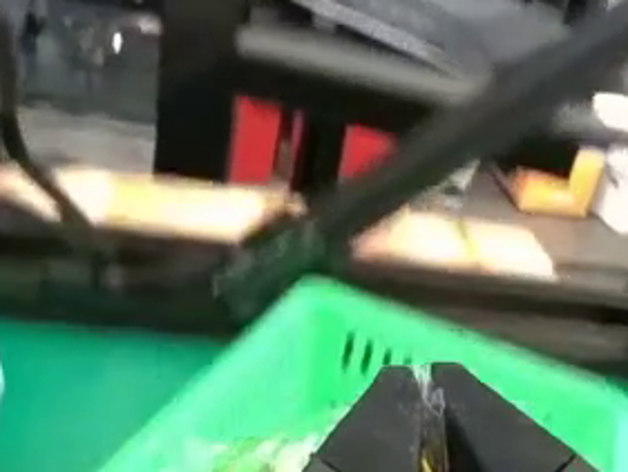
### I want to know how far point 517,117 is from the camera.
The z-distance from the camera to point 517,117 is 10.4 in.

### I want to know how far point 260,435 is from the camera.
The z-distance from the camera to point 260,435 is 8.8 in.

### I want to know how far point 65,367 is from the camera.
The z-distance from the camera to point 65,367 is 10.9 in.

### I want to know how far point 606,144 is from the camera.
The z-distance from the camera to point 606,144 is 21.9 in.

